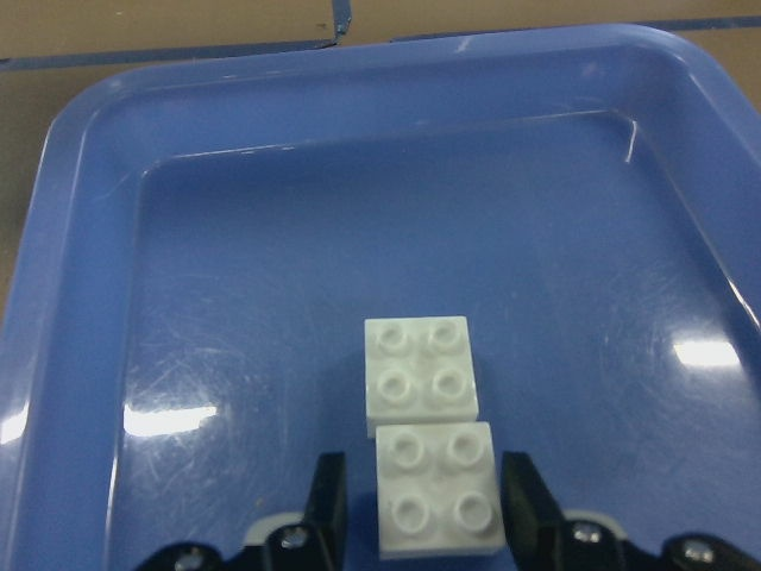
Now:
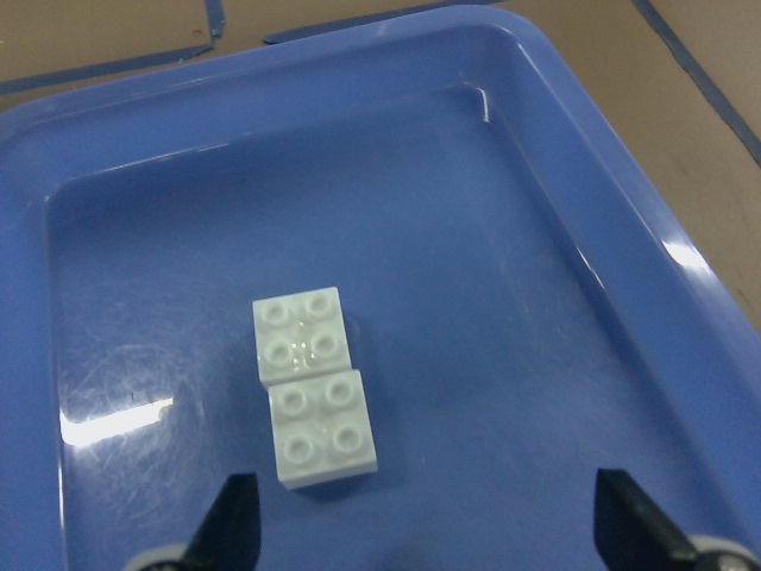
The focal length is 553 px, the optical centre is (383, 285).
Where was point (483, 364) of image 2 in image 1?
[631, 438]
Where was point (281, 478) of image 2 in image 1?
[383, 547]
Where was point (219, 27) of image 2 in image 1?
[344, 24]
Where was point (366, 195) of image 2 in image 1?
[496, 218]
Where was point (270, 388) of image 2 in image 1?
[378, 428]
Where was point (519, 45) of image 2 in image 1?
[691, 76]
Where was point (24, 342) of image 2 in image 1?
[96, 326]
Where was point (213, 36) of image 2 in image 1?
[338, 32]
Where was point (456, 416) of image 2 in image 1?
[595, 499]
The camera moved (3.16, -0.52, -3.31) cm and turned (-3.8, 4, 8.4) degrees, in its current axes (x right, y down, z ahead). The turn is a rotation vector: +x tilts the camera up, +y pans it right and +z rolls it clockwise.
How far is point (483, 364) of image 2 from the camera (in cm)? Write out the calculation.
In image 1: (631, 438)
Lens distortion: small
Without the rotation = (631, 438) rotated by (3.8, -4, -8.4) degrees = (599, 362)
Parallax in x = 599 - 483 = 116 px
Pixels from centre = 599 - 383 = 216 px
Depth = (focal length × move right - pixels from centre × move ahead) / parallax = (553 × 3.16 - 216 × (-3.31)) / 116 = (1747.48 - (-714.96)) / 116 = 2462.44 / 116 = 21.2 cm
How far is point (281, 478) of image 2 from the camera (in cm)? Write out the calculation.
In image 1: (383, 547)
Lens distortion: small
Without the rotation = (383, 547) rotated by (3.8, -4, -8.4) degrees = (380, 504)
Parallax in x = 380 - 281 = 99 px
Pixels from centre = 380 - 383 = -3 px
Depth = (focal length × move right - pixels from centre × move ahead) / parallax = (553 × 3.16 - (-3) × (-3.31)) / 99 = (1747.48 - 9.93) / 99 = 1737.55 / 99 = 17.6 cm
